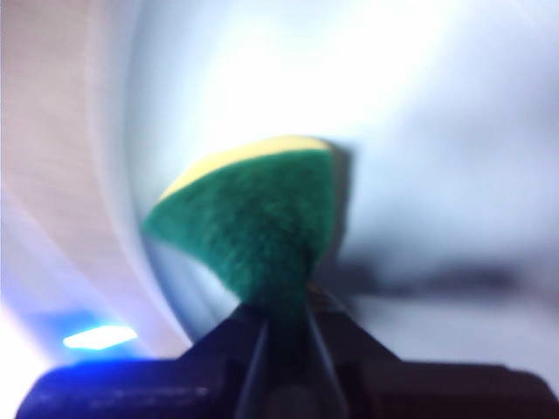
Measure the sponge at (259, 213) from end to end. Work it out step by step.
True size ≈ 6.2 cm
Edges: (218, 276), (309, 137)
Size in pixels = √((309 - 218)² + (276 - 137)²) = 166 px
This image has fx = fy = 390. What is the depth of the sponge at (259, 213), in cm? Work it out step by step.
Depth = focal length · true size / size in pixels = 390 · 6.2 / 166 = 14.6 cm
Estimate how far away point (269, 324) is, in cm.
10.0
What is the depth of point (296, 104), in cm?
14.7
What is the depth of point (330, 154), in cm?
15.1
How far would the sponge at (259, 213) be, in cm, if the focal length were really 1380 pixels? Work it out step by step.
Depth = focal length · true size / size in pixels = 1380 · 6.2 / 166 = 51.5 cm
